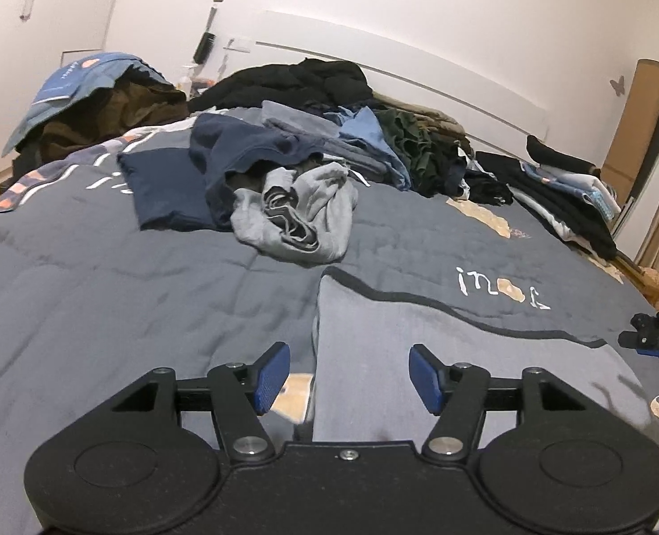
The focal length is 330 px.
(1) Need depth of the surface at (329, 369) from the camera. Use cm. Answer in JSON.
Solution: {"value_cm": 22.3}
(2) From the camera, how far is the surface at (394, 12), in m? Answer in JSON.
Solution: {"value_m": 1.365}
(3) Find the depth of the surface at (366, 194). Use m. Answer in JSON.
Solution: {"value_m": 0.650}
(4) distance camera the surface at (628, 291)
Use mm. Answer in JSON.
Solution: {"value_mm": 723}
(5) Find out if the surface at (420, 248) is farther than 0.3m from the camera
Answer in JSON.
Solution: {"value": true}
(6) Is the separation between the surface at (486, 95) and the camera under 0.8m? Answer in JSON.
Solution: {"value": false}
